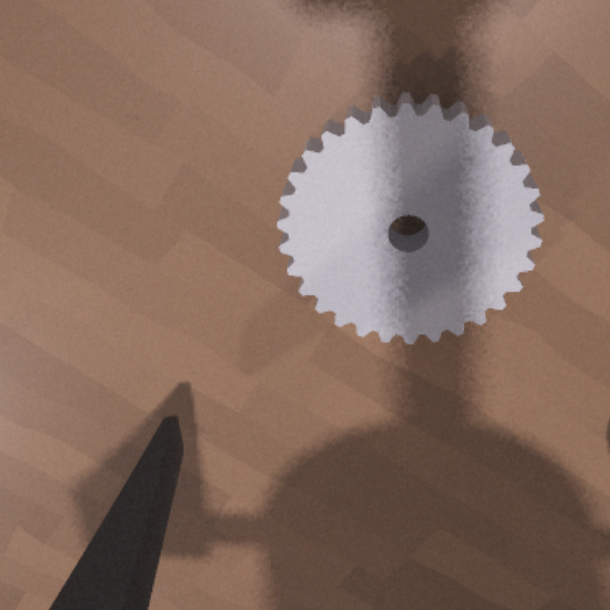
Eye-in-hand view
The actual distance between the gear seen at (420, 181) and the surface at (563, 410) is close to 2.5 inches.
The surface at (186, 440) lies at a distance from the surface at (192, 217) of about 2.2 inches.
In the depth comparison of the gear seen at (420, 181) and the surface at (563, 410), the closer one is the gear seen at (420, 181).
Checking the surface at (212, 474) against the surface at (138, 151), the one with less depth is the surface at (138, 151).
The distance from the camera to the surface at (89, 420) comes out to 6.7 inches.
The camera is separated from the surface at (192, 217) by 5.5 inches.
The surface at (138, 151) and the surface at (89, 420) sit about 2.7 inches from each other.
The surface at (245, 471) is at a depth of 6.8 inches.
